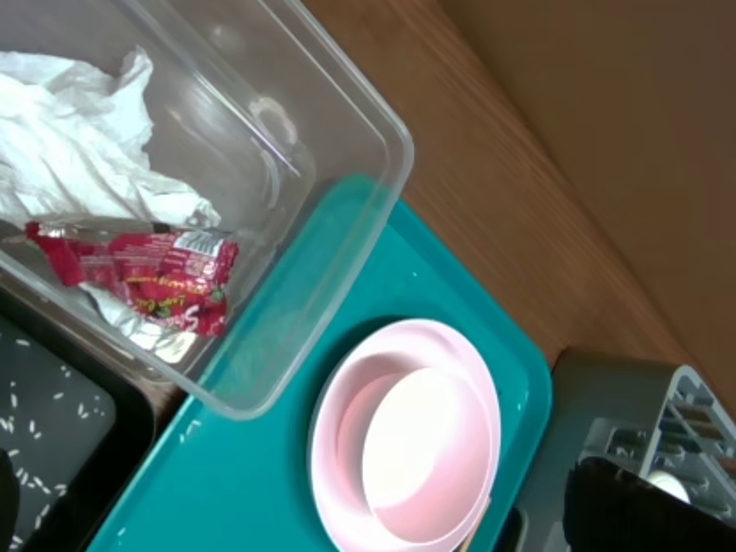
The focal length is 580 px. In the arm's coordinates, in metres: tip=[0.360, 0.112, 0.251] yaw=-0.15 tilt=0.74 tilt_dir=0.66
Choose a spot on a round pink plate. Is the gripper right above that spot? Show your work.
Round pink plate: pixel (420, 344)
Where the gripper would land: (43, 357)
Gap right in the image ≈ 0.264 m
Gap up in the image ≈ 0.002 m
Image right, in the arm's axes = (cos(yaw), sin(yaw)) = (cos(-0.15), sin(-0.15)) = (0.989, -0.149)
Image up, in the arm's axes = (-sin(yaw), cos(yaw)) = (0.149, 0.989)
Move = gap right * image right + gap up * image up = 0.264 * (0.989, -0.149) + 0.002 * (0.149, 0.989) = (0.261, -0.037) m
Target = tip + move = (0.360, 0.112) + (0.261, -0.037) = (0.621, 0.075) m
Distance to move = sqrt(0.261^2 + (-0.037)^2) = 0.264 m
Lined up (within 0.02 m)? 0.264 >= 0.02, so no
